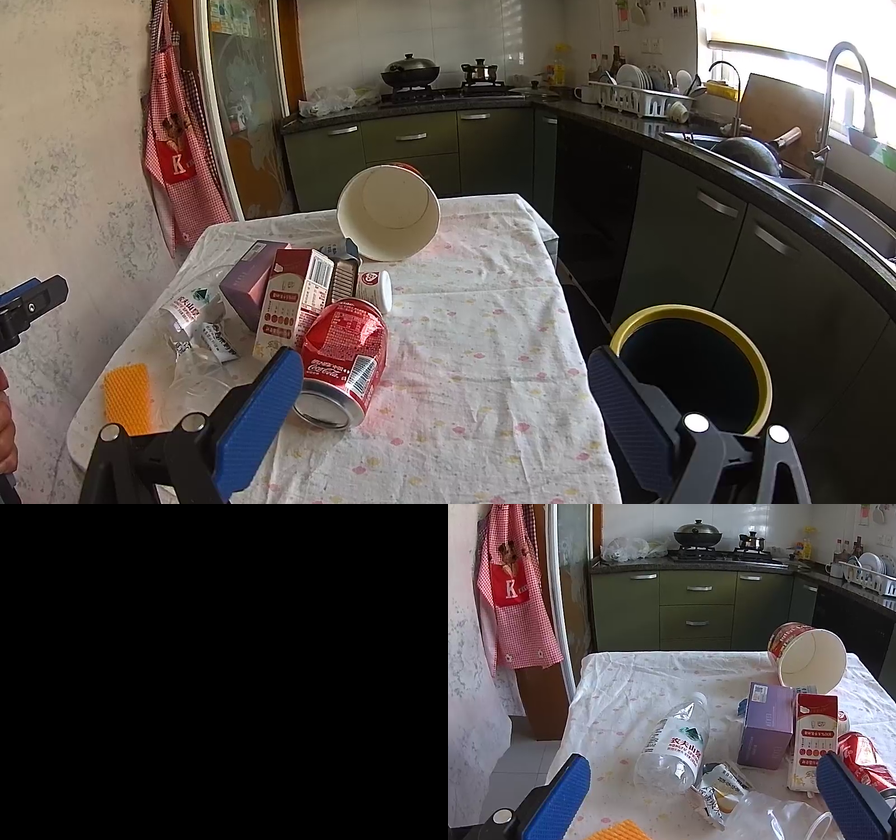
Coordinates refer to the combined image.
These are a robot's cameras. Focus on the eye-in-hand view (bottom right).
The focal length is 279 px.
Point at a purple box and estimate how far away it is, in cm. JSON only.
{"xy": [766, 725], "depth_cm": 29.7}
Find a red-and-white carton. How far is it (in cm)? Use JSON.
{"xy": [813, 741], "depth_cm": 29.8}
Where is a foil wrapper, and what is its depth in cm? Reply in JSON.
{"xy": [718, 792], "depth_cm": 27.0}
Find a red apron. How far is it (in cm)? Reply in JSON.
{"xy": [512, 573], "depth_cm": 79.3}
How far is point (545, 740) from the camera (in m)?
1.263
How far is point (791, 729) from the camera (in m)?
0.291
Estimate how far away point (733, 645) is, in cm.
181.4
